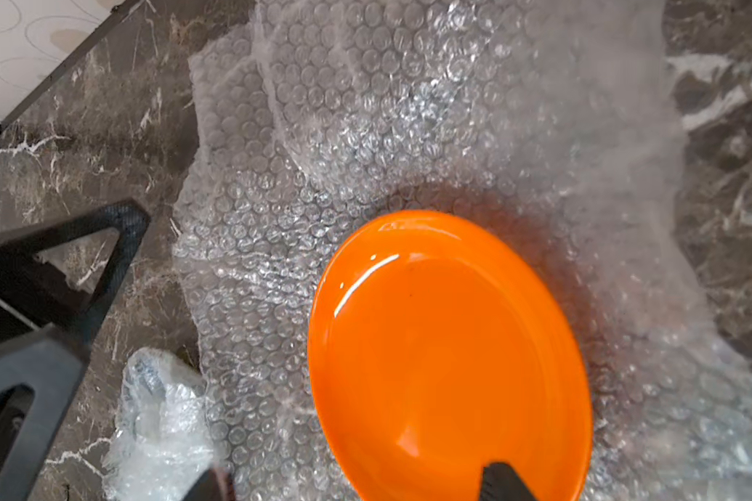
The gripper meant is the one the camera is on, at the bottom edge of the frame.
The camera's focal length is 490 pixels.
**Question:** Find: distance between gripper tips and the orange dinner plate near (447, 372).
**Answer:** 15.5 centimeters, roughly.

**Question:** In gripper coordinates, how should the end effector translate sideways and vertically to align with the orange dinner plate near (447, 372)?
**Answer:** It's 4.4 centimeters right and 8.6 centimeters down.

